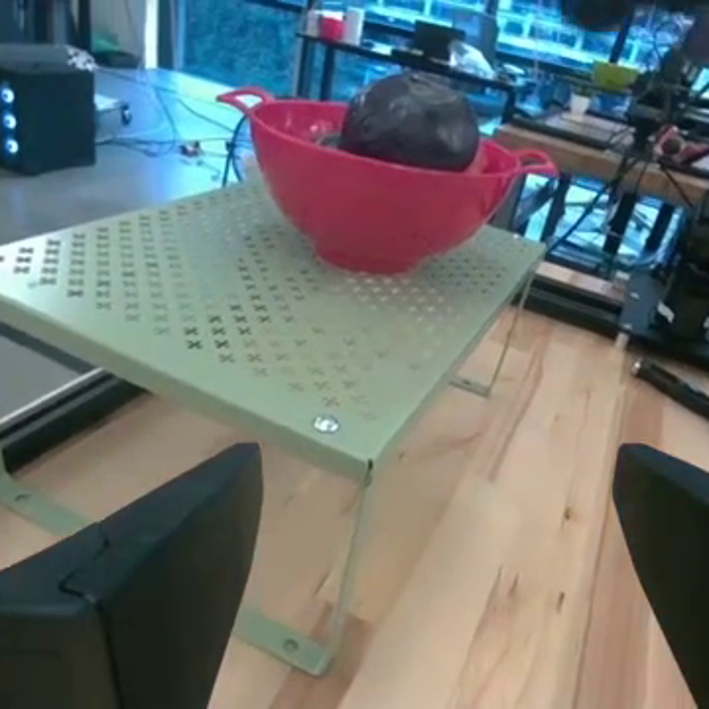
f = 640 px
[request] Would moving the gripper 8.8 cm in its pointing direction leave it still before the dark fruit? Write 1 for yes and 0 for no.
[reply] 1
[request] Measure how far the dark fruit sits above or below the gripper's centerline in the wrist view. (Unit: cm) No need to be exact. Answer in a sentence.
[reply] In the wrist camera image, the vertical offset of the dark fruit from the gripper's pointing line is 6 cm up.
